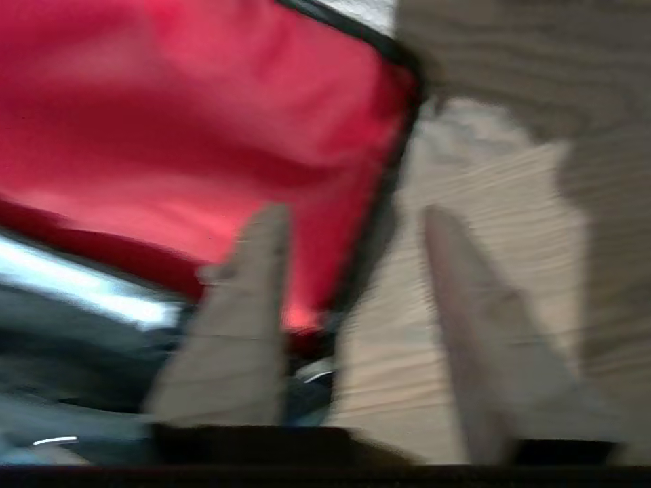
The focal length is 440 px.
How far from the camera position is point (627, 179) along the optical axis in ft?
0.969

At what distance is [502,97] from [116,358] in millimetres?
265

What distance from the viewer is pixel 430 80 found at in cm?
27.8

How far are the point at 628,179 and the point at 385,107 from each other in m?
0.175

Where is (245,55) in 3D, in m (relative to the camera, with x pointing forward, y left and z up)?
(0.249, 0.046, 0.108)

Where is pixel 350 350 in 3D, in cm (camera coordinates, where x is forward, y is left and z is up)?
(42.6, -2.4, -10.4)

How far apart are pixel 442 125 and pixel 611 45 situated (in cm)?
10.3

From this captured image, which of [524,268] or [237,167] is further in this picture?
[524,268]

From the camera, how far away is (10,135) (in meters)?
0.213

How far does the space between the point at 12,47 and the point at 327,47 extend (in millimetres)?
167

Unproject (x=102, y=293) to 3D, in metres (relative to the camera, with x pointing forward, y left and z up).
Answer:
(0.192, 0.100, -0.022)

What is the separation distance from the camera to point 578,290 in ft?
1.154

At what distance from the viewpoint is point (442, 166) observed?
0.310 meters

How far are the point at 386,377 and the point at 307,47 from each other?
0.322 m

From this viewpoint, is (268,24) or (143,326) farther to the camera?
(268,24)

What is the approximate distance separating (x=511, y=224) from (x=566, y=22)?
0.136 meters

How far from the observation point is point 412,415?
473 millimetres

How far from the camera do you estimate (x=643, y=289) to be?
34.3 centimetres

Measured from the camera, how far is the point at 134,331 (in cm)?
19.3

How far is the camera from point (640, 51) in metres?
0.253

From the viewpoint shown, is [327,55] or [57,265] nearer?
[57,265]

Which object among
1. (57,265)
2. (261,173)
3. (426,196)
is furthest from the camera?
(426,196)

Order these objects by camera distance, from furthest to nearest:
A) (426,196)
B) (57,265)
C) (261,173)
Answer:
(426,196) → (261,173) → (57,265)
